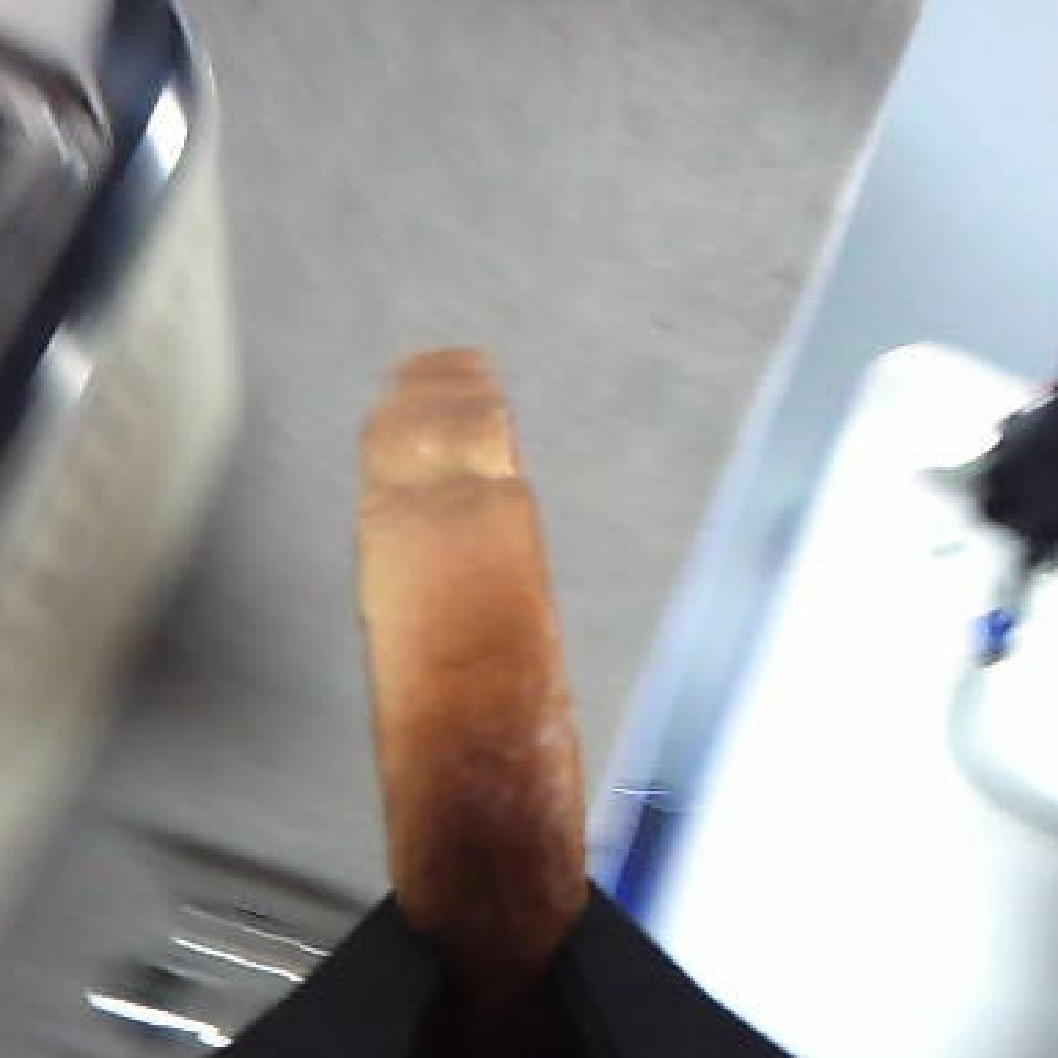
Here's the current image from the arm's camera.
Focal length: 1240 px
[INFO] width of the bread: 0.015 m.
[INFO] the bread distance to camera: 0.099 m.
